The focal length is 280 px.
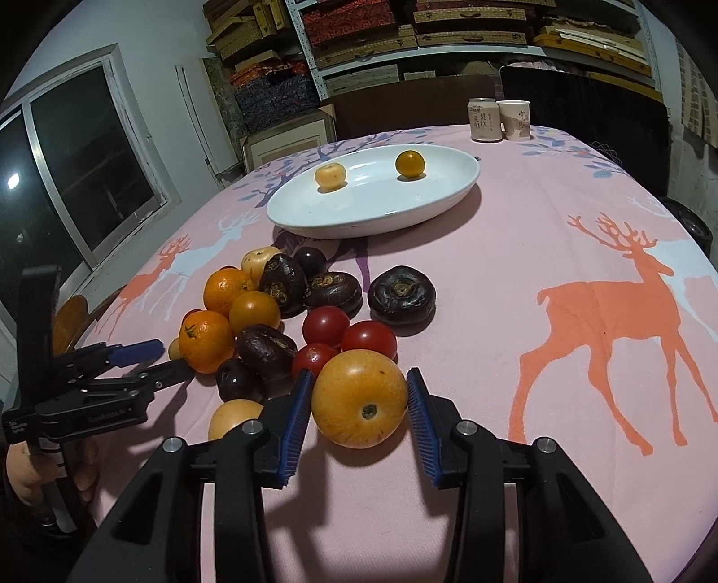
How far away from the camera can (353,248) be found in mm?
253

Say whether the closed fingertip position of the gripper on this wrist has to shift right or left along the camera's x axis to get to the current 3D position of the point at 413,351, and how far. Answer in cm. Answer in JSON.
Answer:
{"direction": "right", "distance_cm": 3.0}

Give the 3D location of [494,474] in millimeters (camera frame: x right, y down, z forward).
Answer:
(34, 43, 55)

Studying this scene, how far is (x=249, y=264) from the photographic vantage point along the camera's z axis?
23.1 cm

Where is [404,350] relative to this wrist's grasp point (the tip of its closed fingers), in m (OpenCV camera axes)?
(0.025, -0.010, 0.034)

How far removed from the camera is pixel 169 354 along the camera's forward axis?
7.45 inches

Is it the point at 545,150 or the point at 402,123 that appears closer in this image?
the point at 545,150

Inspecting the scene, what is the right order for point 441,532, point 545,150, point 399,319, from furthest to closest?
point 545,150 → point 399,319 → point 441,532

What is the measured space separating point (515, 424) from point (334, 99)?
1.569m

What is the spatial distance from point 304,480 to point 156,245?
1.506m

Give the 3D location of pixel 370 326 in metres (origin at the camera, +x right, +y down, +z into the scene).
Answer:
(0.005, 0.011, 0.149)

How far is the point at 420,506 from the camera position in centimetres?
9.8

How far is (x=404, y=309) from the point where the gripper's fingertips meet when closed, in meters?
0.054

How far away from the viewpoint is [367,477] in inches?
4.49

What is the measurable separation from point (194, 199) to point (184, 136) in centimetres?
40.2

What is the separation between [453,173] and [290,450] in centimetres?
34.2

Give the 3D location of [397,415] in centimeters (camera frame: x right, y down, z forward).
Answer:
(1.6, 4.7, 11.2)

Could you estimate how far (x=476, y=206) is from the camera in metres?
0.261

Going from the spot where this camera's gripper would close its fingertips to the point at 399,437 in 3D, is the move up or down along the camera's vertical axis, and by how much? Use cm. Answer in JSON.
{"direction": "down", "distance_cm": 2.9}

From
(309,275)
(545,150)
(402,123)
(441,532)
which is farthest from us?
(402,123)

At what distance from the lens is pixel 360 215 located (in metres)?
0.289

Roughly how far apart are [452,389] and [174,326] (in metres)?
0.271

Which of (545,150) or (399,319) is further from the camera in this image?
(545,150)

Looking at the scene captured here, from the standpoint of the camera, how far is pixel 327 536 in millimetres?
95

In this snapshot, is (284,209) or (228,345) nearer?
(228,345)

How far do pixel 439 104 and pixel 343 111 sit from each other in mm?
496

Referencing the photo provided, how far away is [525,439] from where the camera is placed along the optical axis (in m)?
0.105
